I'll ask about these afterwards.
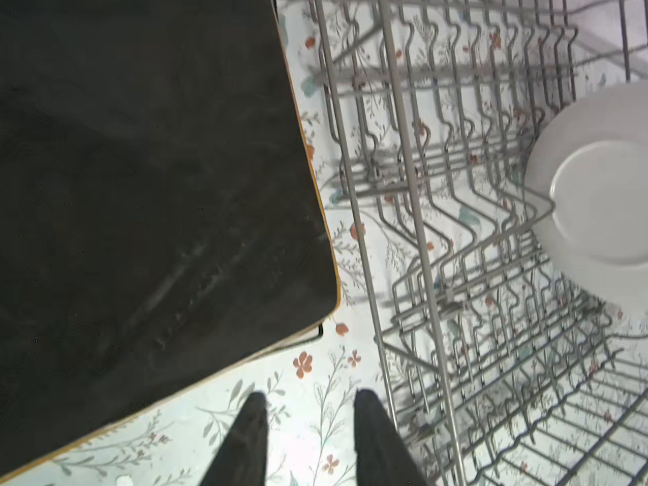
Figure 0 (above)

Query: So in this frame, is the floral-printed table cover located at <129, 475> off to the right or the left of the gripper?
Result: Left.
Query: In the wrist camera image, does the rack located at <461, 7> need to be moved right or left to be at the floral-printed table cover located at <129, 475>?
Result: Left.
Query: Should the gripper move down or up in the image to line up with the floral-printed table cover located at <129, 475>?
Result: Down.
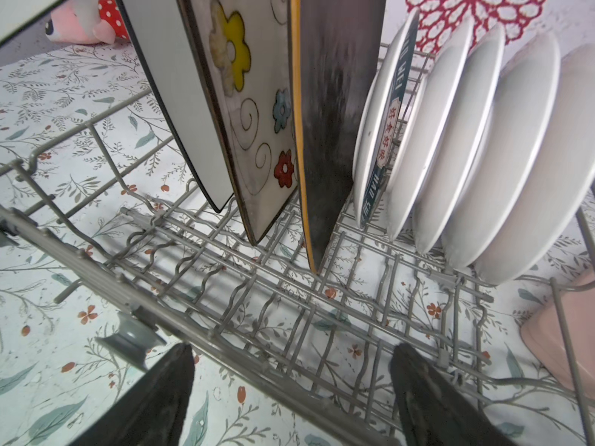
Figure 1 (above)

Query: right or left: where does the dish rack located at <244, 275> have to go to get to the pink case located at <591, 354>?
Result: Right.
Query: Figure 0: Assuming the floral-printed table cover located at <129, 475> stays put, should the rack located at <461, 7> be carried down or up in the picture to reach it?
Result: Down.
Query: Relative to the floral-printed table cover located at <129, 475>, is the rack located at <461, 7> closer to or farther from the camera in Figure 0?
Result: Farther.
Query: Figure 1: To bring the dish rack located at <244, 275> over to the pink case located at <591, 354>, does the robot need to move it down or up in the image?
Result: Down.
